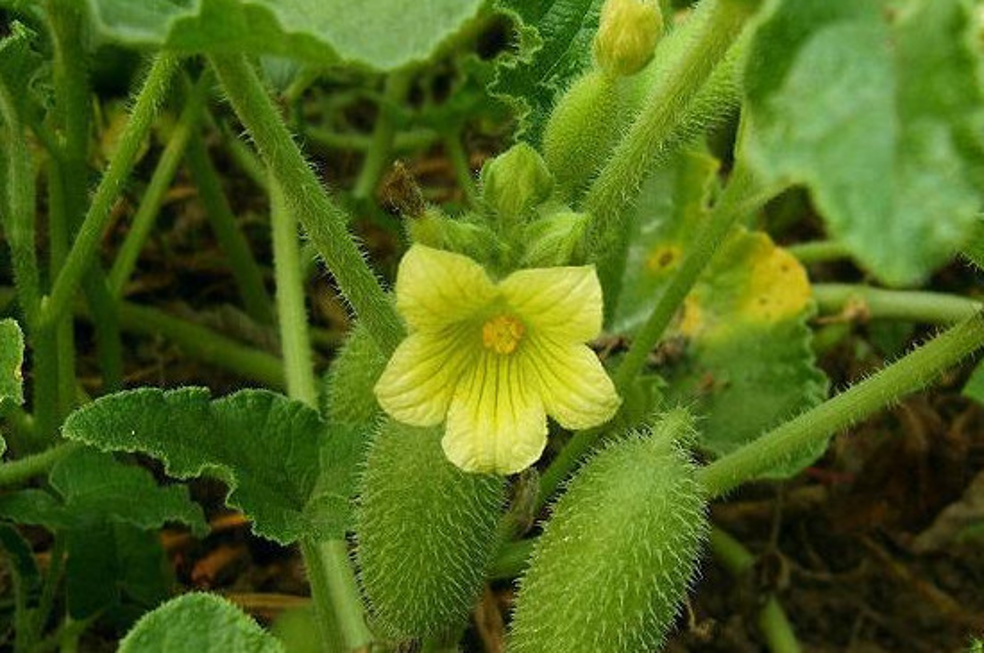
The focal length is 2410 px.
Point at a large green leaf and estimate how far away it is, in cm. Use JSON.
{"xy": [721, 315], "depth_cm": 43.3}
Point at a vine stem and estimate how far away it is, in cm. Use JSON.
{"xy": [305, 389], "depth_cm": 37.2}
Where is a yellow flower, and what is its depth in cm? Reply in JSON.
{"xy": [496, 358], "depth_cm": 32.7}
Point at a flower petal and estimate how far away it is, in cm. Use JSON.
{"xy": [496, 419], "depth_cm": 31.9}
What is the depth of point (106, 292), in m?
0.395
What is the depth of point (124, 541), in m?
0.374
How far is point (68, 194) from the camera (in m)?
0.379
